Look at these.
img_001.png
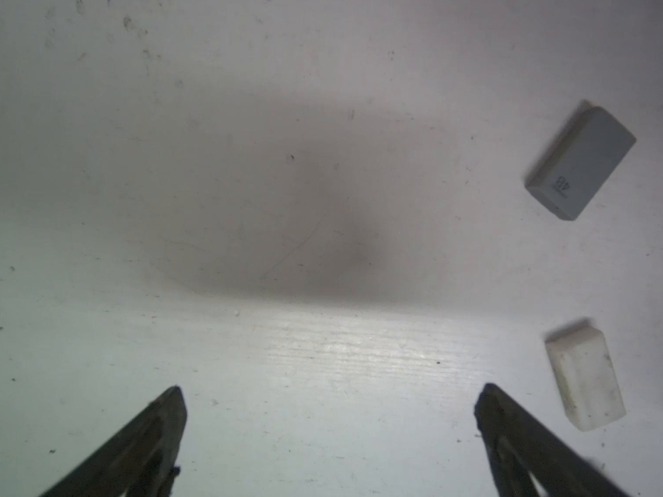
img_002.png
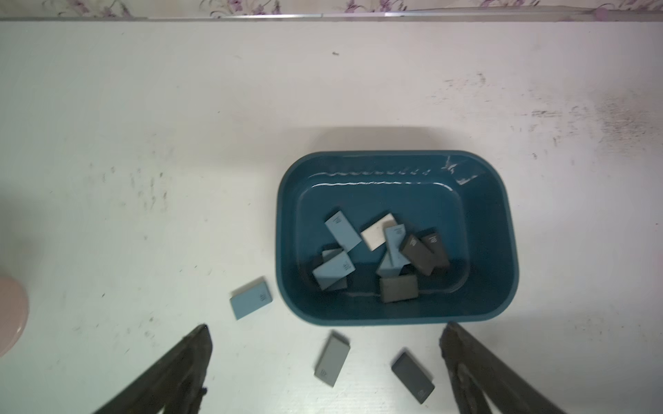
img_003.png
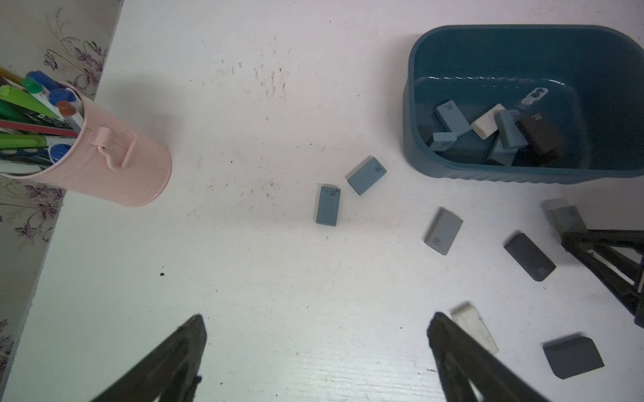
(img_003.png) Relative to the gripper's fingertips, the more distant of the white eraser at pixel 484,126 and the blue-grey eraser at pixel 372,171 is the white eraser.
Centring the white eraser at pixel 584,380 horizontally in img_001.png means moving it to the left.
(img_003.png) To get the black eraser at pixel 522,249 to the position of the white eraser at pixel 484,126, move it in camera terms 0.02 meters left, 0.14 meters up and 0.03 meters forward.
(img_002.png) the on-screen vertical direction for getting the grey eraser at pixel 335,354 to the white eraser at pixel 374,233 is up
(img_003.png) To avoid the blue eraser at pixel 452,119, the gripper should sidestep left.
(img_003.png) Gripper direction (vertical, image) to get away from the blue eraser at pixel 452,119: down.
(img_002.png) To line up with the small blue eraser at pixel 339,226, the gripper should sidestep right.
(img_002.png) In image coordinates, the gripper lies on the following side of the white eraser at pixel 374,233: left.
